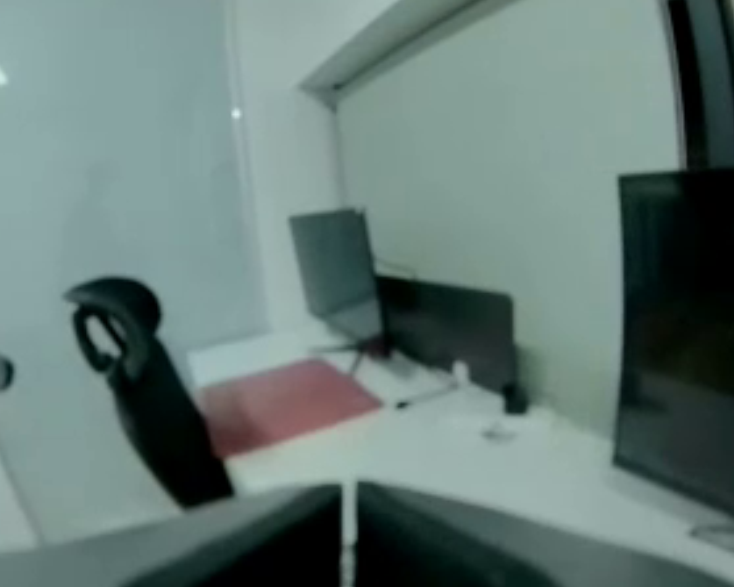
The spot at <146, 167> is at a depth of 134cm.
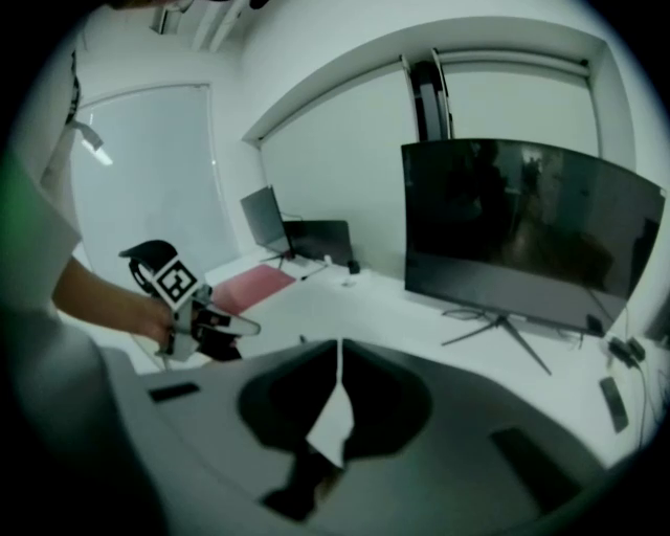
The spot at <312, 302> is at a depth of 60cm.
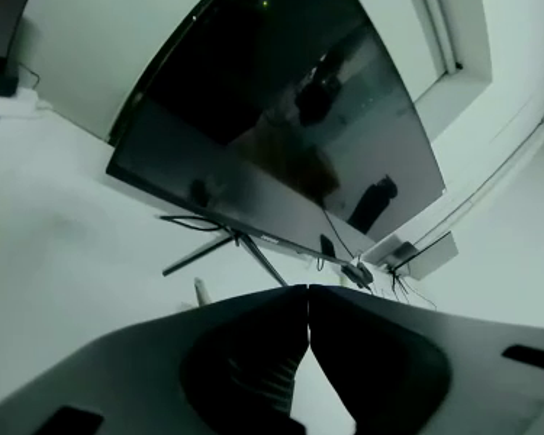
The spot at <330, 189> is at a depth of 37cm.
